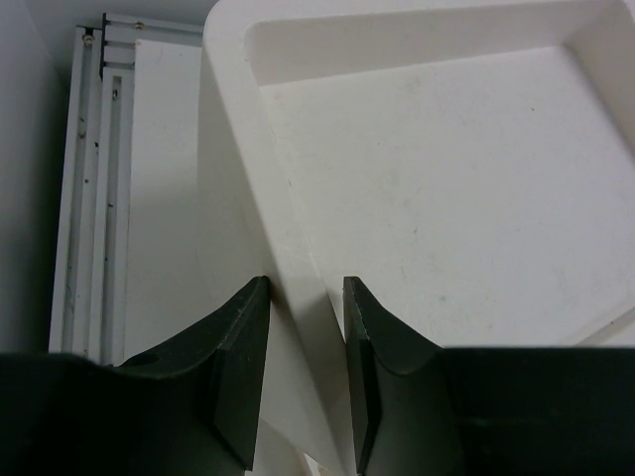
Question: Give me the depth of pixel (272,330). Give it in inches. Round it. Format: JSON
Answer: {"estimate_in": 6}

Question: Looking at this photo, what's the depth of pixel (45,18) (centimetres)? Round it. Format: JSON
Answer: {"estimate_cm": 46}

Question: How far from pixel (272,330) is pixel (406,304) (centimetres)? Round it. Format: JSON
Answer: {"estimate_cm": 8}

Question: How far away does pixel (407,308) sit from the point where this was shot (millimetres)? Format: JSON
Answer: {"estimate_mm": 203}

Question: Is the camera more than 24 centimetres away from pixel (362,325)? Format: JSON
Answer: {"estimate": false}

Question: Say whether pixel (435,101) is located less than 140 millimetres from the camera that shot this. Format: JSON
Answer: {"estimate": false}

